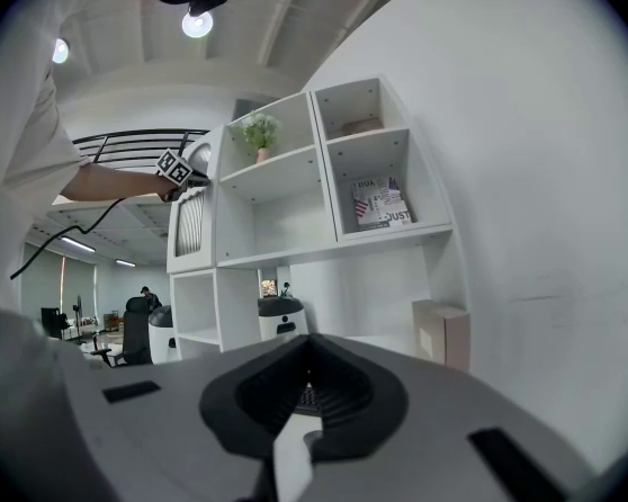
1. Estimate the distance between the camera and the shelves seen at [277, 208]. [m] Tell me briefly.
Its depth is about 0.747 meters.
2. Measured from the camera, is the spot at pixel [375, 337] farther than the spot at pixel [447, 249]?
yes
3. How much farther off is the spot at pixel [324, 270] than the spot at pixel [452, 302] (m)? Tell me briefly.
The spot at pixel [324, 270] is farther by 0.983 meters.
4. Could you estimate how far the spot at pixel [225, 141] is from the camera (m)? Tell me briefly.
0.608 meters.
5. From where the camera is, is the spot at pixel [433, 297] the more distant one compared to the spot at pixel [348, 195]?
no
